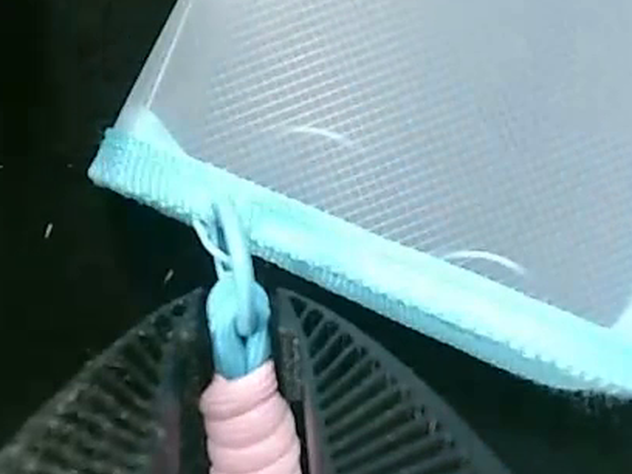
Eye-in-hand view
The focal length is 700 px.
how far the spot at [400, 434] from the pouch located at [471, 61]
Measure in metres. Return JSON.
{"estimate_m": 0.093}
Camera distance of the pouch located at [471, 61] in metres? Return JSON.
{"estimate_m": 0.157}
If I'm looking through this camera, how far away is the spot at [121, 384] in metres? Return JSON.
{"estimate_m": 0.101}
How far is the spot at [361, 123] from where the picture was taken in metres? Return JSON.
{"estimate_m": 0.155}
